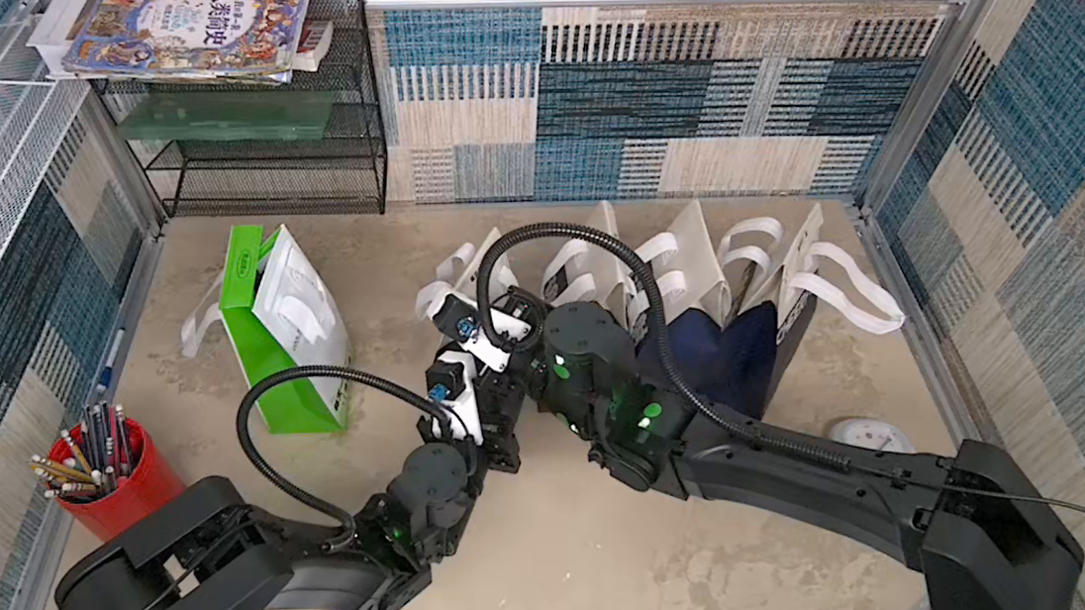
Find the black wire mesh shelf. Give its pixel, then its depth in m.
(316, 140), 0.963 m
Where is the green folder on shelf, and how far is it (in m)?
(197, 115), 1.000 m
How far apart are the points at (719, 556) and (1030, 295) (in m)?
0.502
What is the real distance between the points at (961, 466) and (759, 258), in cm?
38.1
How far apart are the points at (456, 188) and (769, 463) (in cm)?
80.9
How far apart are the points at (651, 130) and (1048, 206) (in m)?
0.519
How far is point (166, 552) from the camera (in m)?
0.480
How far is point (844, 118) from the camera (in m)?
1.158
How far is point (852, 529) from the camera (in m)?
0.503
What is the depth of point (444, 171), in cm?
122.1
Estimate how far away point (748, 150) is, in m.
1.205
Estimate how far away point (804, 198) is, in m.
1.275
